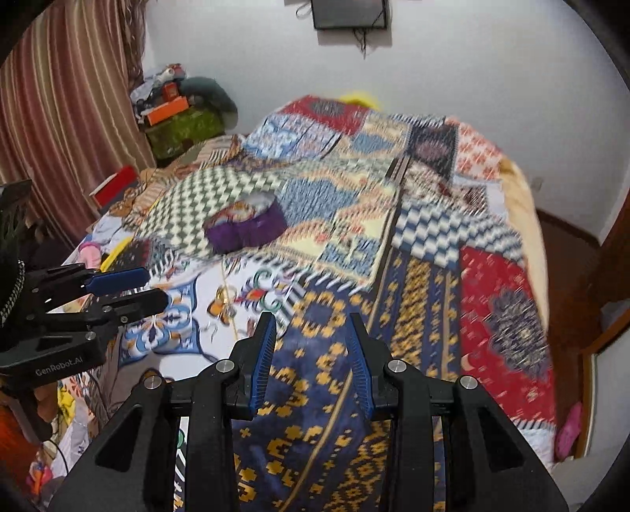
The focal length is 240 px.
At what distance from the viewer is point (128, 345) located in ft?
0.514

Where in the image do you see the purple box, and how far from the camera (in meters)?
(246, 230), 0.243 meters

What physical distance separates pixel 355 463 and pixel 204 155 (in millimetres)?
1209

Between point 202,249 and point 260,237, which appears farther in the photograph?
point 202,249

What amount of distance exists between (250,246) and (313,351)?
5.31 inches

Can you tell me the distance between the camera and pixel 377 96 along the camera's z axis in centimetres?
111.3

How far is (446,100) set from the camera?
94.5 cm

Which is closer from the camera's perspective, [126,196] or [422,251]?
[422,251]

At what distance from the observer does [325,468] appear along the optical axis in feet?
0.327

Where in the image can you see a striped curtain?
(59, 130)

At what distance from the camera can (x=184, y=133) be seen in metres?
1.301

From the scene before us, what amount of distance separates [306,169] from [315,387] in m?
0.396

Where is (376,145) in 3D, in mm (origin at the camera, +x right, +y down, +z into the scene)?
(183, -305, 577)

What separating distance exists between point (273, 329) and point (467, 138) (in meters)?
0.706

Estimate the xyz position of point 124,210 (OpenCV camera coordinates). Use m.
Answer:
(-0.716, -0.196, 0.745)

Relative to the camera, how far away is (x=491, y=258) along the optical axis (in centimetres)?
23.8

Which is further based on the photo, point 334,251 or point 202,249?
point 202,249

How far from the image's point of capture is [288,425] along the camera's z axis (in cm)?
11.4

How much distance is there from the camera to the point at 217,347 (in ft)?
0.545
